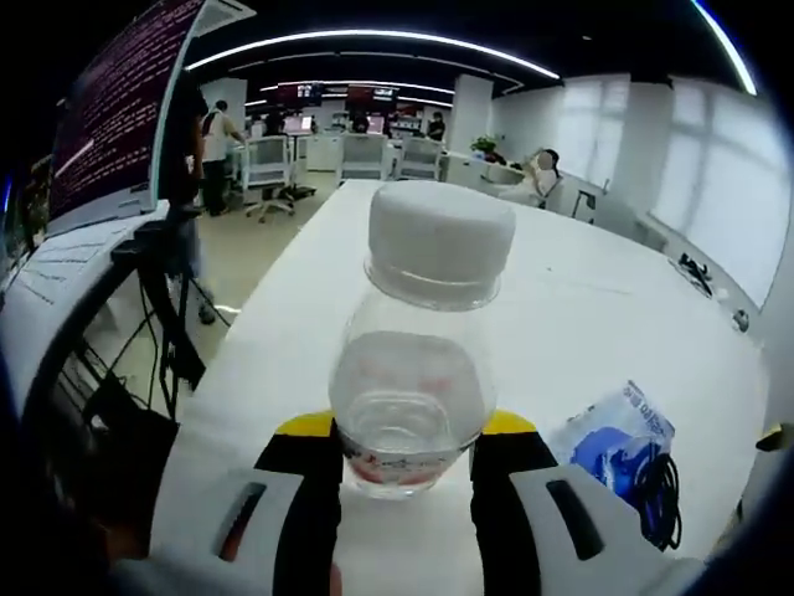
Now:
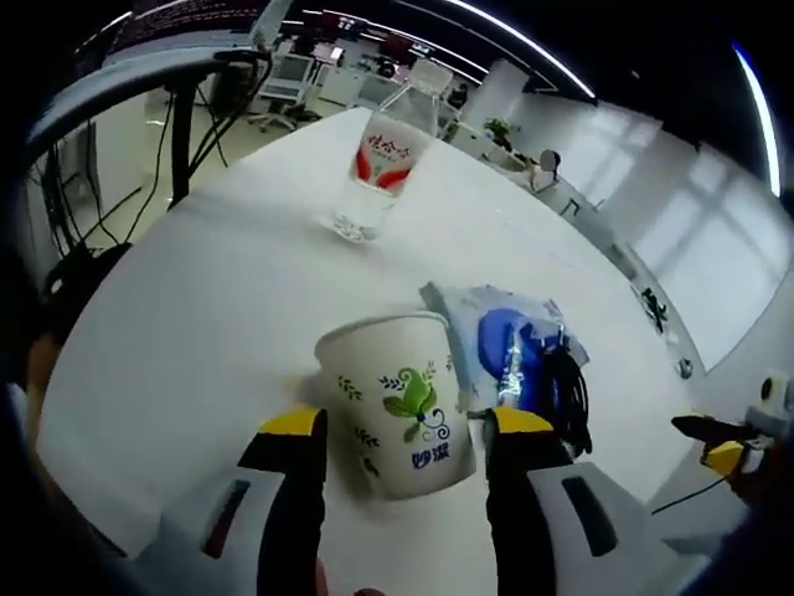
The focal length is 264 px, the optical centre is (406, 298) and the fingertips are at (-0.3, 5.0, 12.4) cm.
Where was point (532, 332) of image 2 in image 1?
[624, 454]
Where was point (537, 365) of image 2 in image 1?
[632, 492]
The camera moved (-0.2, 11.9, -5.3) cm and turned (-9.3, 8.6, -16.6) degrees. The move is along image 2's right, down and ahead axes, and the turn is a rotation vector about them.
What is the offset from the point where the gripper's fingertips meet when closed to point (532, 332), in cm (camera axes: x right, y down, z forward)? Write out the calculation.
Same point in image 1: (624, 454)
Lens distortion: too large to triangulate
Depth by eye ~ 23.1 cm
Right of the camera ~ 12.2 cm
Down from the camera ~ 3.3 cm
Offset = (right, down, depth) - fingertips = (12.2, 3.3, 23.1) - (-0.3, 5.0, 12.4) = (12.5, -1.7, 10.7) cm
Between the fingers? no
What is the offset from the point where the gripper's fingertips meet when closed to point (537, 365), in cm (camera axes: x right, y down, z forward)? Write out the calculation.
Same point in image 1: (632, 492)
Lens distortion: too large to triangulate
Depth by eye ~ 20.6 cm
Right of the camera ~ 11.6 cm
Down from the camera ~ 5.9 cm
Offset = (right, down, depth) - fingertips = (11.6, 5.9, 20.6) - (-0.3, 5.0, 12.4) = (11.9, 0.9, 8.2) cm
Between the fingers? no
